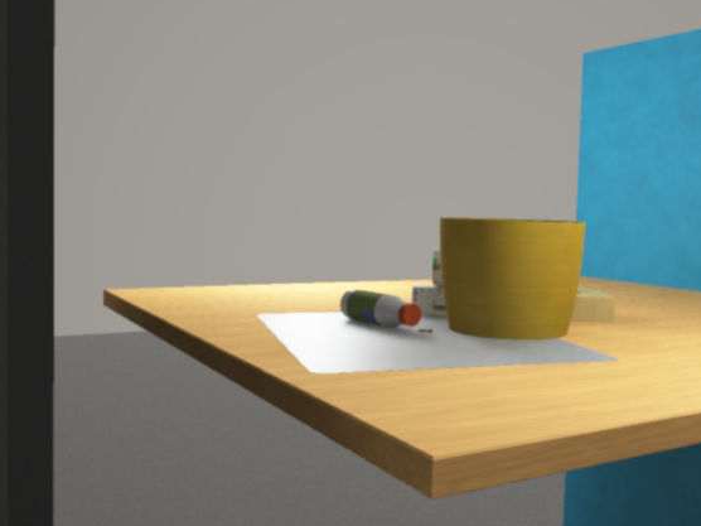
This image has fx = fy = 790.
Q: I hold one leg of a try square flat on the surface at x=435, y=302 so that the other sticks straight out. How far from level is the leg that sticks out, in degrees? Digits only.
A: 0
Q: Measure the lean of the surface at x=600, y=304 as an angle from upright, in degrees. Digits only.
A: 1
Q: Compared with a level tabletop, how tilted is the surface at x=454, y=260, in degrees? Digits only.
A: 85
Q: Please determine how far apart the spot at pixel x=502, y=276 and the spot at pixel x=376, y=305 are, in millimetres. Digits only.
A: 187
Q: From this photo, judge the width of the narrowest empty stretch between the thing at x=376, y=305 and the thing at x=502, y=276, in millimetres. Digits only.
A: 37
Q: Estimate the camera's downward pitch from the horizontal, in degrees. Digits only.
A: 4
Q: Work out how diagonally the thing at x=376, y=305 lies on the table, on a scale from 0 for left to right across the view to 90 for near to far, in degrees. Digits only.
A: 55
